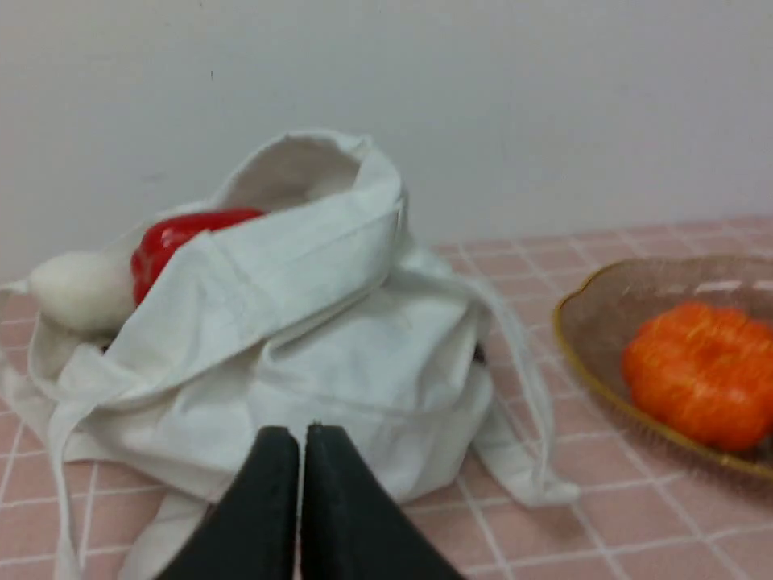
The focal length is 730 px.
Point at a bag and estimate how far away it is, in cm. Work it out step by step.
Position in the image: (307, 323)
Edges: (50, 457), (495, 293)
Size in pixels = √((495 - 50)² + (457 - 293)²) = 474 px
Real size ≈ 19.9 cm
Depth = focal length × real size / size in pixels = 730 × 19.9 / 474 = 30.6 cm
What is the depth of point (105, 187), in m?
0.547
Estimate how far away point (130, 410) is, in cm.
30.3
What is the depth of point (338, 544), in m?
0.081
